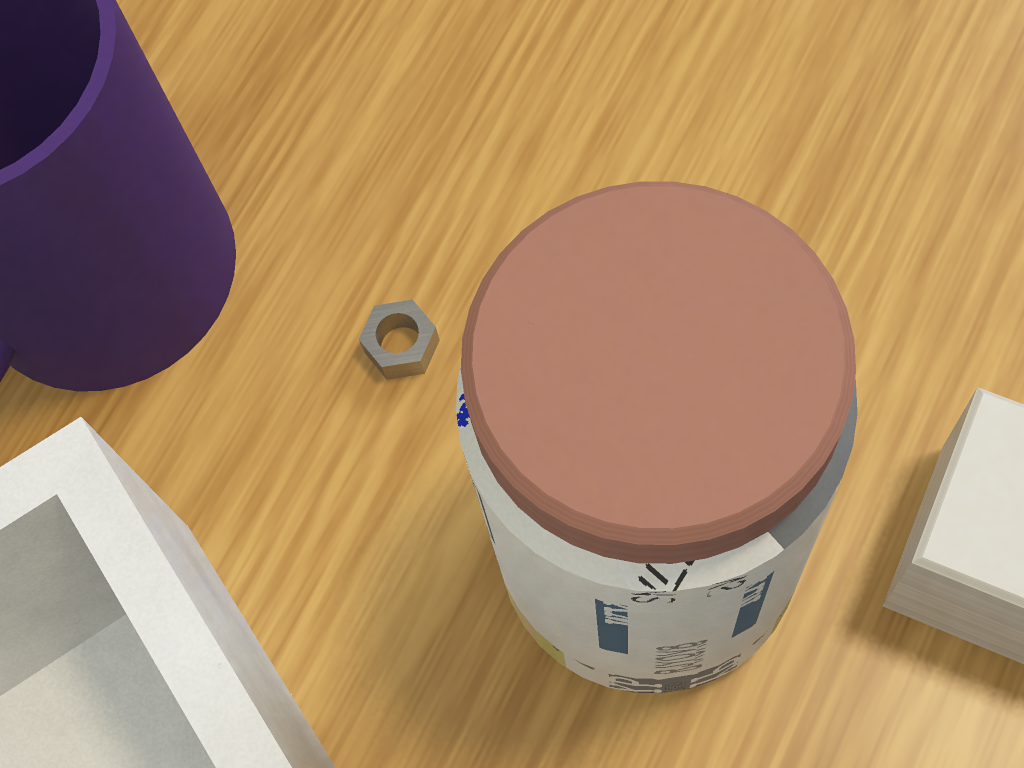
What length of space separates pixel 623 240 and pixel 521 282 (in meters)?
0.018

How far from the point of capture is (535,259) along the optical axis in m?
0.243

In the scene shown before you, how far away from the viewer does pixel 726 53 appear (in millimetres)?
392

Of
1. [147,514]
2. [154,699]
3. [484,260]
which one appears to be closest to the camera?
[147,514]

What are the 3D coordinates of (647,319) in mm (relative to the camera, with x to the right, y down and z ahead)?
(21, -10, 238)

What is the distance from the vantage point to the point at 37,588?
0.308m

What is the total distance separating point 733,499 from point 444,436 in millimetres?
142

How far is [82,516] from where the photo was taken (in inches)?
10.99

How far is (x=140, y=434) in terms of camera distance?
36.5cm

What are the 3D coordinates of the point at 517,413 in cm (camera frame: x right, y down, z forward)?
(0.1, 0.5, 23.4)

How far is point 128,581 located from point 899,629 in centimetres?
16.7

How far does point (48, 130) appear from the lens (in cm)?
37.6

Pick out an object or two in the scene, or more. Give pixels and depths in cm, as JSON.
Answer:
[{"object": "nut", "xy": [391, 321], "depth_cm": 36.6}]

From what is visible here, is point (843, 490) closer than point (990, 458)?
No

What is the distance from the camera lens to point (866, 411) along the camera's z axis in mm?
354

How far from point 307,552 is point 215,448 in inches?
1.37

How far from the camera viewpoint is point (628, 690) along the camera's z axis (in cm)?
32.8

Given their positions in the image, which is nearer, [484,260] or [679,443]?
[679,443]
